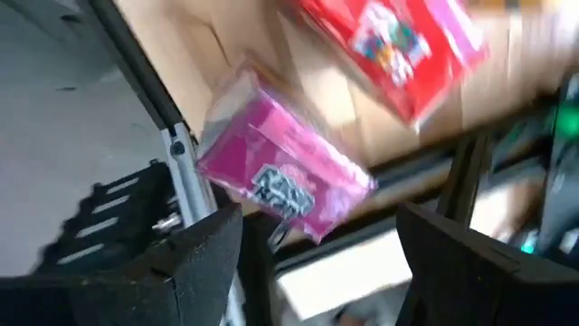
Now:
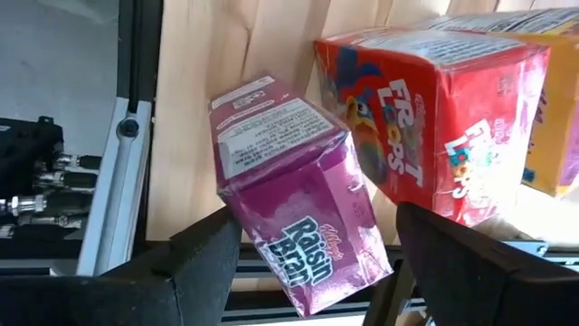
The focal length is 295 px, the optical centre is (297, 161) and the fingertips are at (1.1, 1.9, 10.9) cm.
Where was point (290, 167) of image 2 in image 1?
[234, 135]
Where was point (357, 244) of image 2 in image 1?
[323, 172]
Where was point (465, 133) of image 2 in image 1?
[359, 22]
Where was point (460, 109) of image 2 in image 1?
[342, 10]
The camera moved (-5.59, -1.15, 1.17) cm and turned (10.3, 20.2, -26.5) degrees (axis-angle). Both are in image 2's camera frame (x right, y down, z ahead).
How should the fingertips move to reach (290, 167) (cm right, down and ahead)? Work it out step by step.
Match in image 1: (234, 135)
Lens distortion: small
Corrected for the turn = (234, 135) rotated by (-10.3, -20.2, 26.5) degrees = (125, 132)
Parallax in x = 125 - 290 = -165 px
Pixels from centre = 125 - 297 = -172 px
Depth = (focal length · move right - pixels from centre · move ahead) / parallax = (295 · (-5.59) - (-172) · 1.17) / (-165) = (-1649.05 - (-201.24)) / (-165) = -1447.81 / (-165) = 8.8 cm
Right of the camera = (x - centre x) · depth / focal length = (290 - 297) · 8.8 / 295 = -0.2 cm
Down from the camera = (y - centre y) · depth / focal length = (167 - 161) · 8.8 / 295 = 0.2 cm
Offset = (right, down, depth) - fingertips = (-0.2, 0.2, 8.8) - (1.1, 1.9, 10.9) = (-1.3, -1.7, -2.1) cm
Between the fingers? no
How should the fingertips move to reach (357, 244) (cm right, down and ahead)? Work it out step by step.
Match in image 1: (323, 172)
Lens distortion: small
Corrected for the turn = (323, 172) rotated by (-10.3, -20.2, 26.5) degrees = (199, 212)
Parallax in x = 199 - 357 = -158 px
Pixels from centre = 199 - 297 = -98 px
Depth = (focal length · move right - pixels from centre · move ahead) / parallax = (295 · (-5.59) - (-98) · 1.17) / (-158) = (-1649.05 - (-114.66)) / (-158) = -1534.39 / (-158) = 9.7 cm
Right of the camera = (x - centre x) · depth / focal length = (357 - 297) · 9.7 / 295 = 2.0 cm
Down from the camera = (y - centre y) · depth / focal length = (244 - 161) · 9.7 / 295 = 2.7 cm
Offset = (right, down, depth) - fingertips = (2.0, 2.7, 9.7) - (1.1, 1.9, 10.9) = (0.9, 0.8, -1.2) cm
Between the fingers? yes
